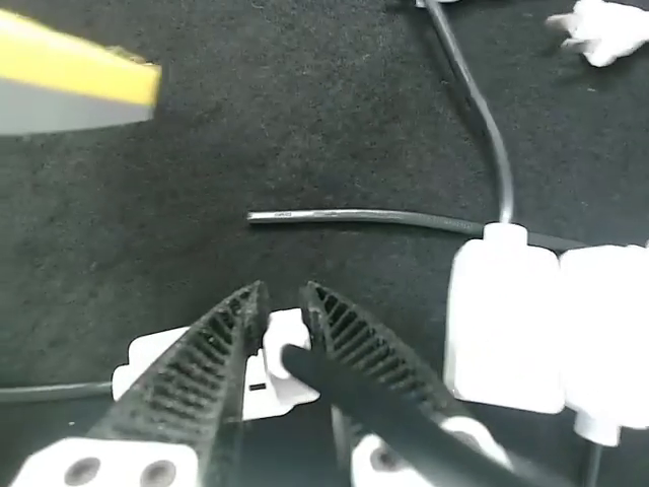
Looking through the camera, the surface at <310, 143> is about 17 centimeters away.
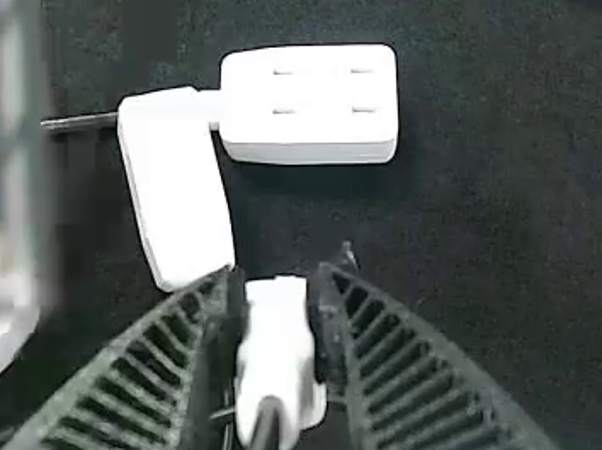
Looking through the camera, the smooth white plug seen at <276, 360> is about 12 centimeters away.
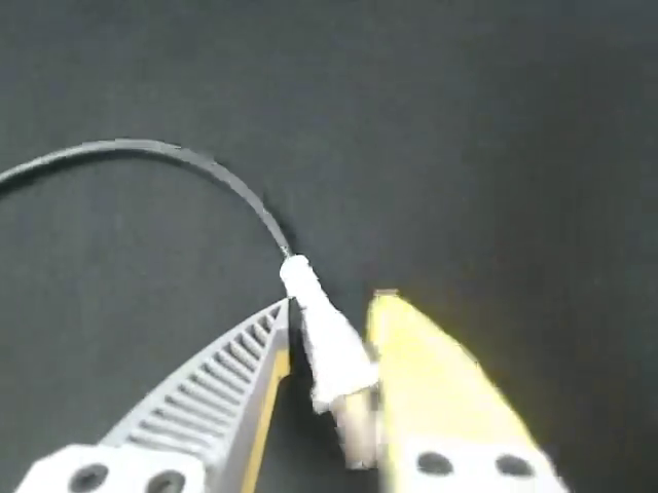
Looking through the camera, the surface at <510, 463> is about 7 centimeters away.
